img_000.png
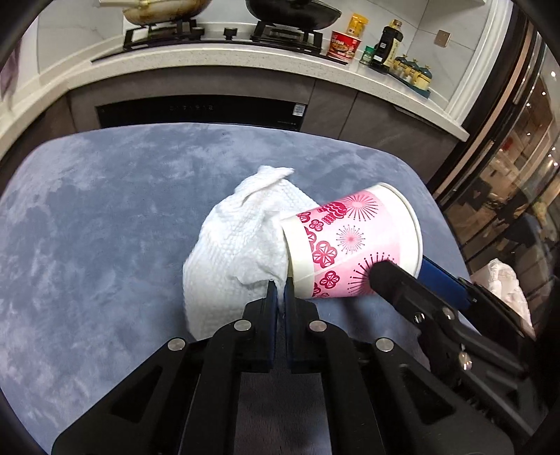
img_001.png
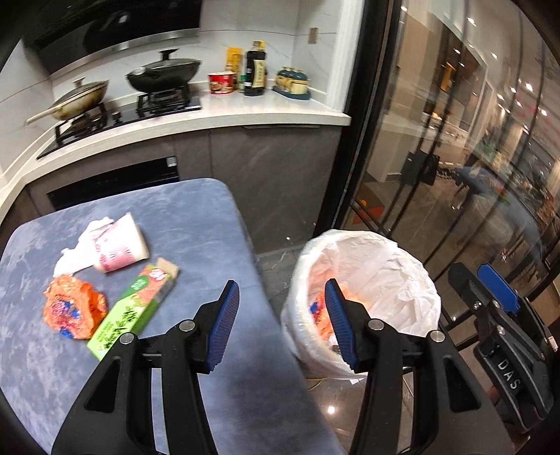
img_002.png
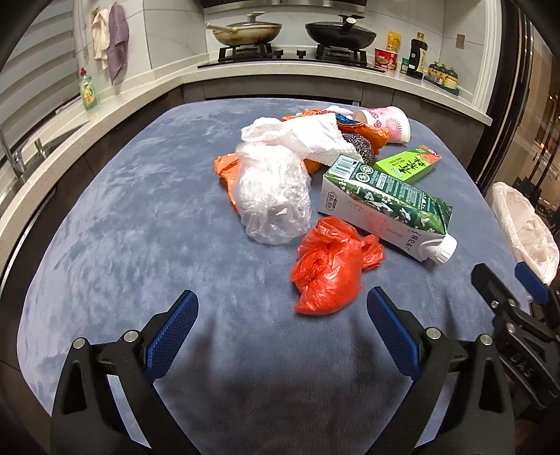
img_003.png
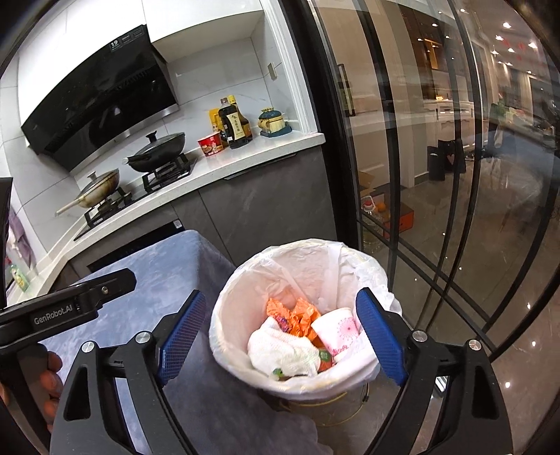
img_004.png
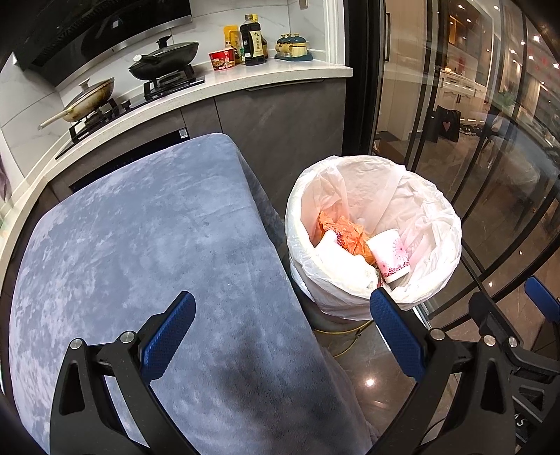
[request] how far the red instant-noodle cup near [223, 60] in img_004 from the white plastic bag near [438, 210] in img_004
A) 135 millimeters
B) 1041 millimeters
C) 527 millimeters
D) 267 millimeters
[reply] B) 1041 millimeters
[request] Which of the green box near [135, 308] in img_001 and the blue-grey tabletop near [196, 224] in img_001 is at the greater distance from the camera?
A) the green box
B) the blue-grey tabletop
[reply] B) the blue-grey tabletop
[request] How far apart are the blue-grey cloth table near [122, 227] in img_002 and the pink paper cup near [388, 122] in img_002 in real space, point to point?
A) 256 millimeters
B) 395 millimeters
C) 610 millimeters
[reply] B) 395 millimeters
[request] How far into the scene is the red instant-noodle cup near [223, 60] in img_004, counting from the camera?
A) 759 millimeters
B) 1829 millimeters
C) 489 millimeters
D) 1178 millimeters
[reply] A) 759 millimeters
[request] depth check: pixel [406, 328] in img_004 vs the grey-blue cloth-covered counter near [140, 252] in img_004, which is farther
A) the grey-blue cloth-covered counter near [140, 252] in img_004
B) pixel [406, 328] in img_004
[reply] A) the grey-blue cloth-covered counter near [140, 252] in img_004
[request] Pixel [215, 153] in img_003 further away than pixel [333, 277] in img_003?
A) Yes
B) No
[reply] A) Yes
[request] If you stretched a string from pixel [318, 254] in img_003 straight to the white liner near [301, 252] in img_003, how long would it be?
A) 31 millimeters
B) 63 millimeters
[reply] A) 31 millimeters
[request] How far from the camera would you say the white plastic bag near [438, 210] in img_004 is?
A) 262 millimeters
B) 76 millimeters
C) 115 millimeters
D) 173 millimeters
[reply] A) 262 millimeters
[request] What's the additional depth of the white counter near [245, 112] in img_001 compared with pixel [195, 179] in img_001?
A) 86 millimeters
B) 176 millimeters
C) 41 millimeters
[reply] B) 176 millimeters
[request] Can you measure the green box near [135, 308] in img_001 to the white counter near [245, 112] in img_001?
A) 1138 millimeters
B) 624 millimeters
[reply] B) 624 millimeters
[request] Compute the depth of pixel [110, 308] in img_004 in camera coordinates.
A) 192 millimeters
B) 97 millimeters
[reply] A) 192 millimeters
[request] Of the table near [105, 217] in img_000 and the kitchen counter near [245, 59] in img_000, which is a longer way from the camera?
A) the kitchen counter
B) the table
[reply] A) the kitchen counter
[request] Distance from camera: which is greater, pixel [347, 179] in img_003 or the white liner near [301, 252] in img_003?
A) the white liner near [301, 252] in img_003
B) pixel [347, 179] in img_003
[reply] B) pixel [347, 179] in img_003
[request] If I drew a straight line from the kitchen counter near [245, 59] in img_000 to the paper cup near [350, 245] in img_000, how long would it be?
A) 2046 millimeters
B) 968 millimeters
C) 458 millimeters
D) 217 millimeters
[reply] C) 458 millimeters
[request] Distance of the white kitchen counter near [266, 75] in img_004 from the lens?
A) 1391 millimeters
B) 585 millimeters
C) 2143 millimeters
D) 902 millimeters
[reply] B) 585 millimeters
